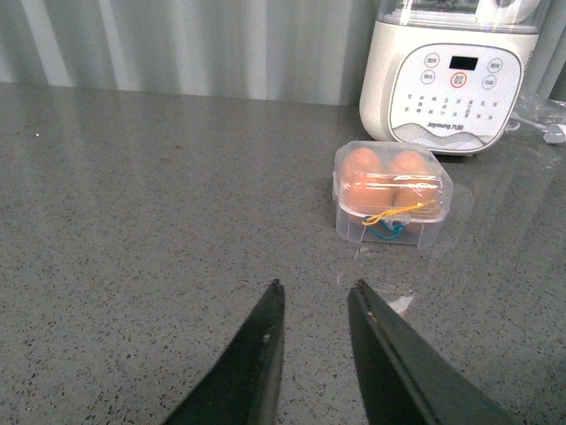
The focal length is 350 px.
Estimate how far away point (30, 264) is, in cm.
28.2
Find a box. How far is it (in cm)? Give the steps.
Position in the image: (392, 195)
Edges: (333, 189), (451, 198)
Size in pixels = sqrt((451 - 333)^2 + (198 - 189)^2) = 118 px
Real size ≈ 10.6 cm
Distance from the camera = focal length * real size / size in pixels = 350 * 10.6 / 118 = 31.4 cm
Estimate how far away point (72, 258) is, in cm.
29.0
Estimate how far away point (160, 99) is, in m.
0.718
